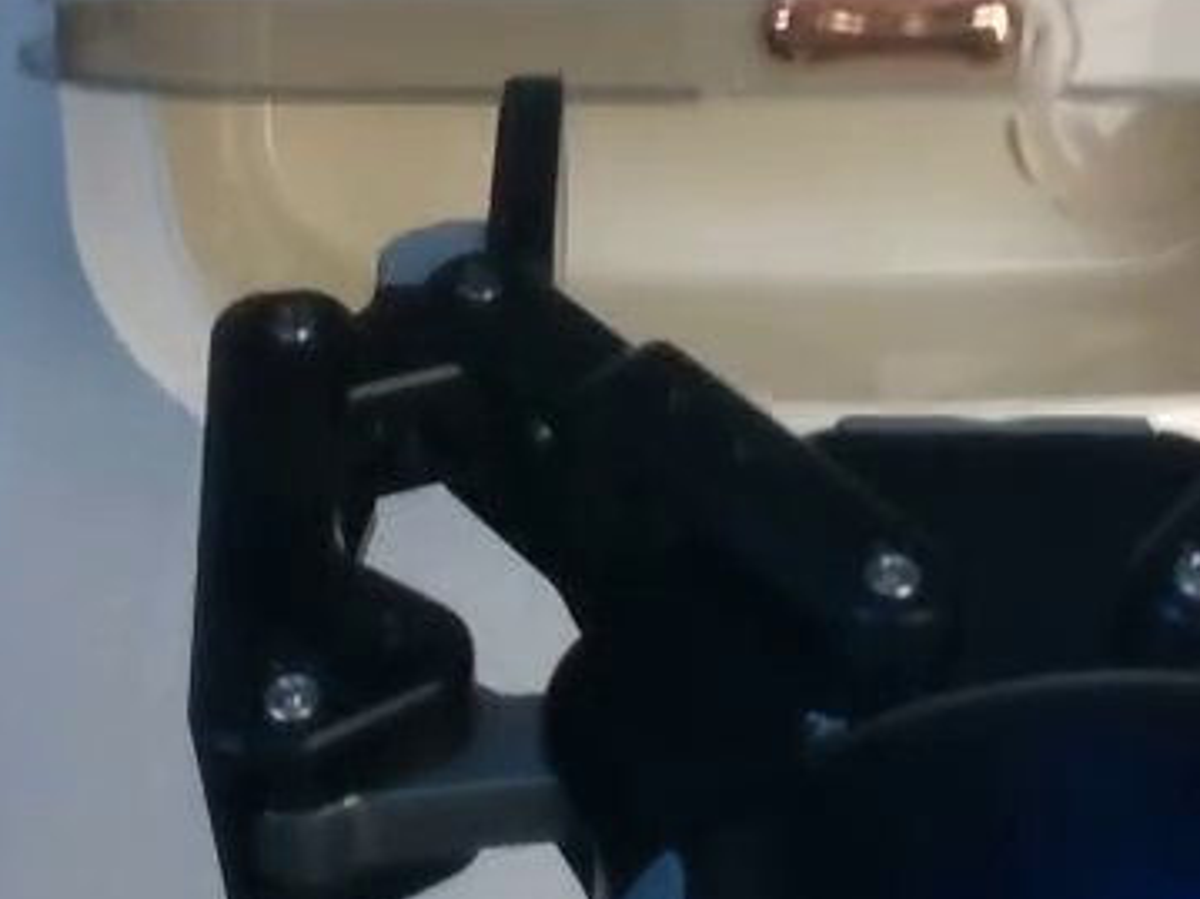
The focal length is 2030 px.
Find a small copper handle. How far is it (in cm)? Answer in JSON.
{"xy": [894, 25], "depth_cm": 34.1}
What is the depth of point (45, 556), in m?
0.650
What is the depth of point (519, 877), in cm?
67.2
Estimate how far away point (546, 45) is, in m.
0.344
